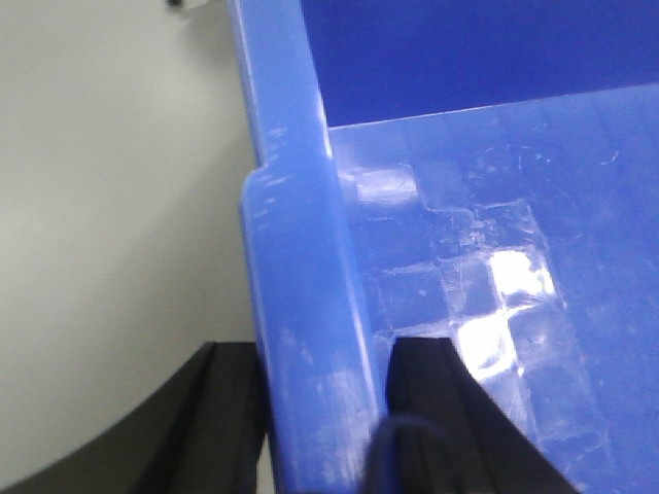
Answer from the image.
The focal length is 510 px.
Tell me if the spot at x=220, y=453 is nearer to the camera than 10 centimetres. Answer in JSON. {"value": true}
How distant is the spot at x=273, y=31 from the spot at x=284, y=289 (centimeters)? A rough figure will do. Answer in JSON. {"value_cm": 6}
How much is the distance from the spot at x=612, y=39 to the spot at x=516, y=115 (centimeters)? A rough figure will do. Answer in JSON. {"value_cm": 6}
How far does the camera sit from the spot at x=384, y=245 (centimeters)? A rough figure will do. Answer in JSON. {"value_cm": 28}
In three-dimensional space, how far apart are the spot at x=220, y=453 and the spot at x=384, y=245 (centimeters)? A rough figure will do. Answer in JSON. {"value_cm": 21}
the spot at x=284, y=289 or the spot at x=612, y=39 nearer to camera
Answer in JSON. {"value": "spot at x=284, y=289"}
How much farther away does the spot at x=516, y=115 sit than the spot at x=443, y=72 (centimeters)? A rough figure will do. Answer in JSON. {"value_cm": 5}
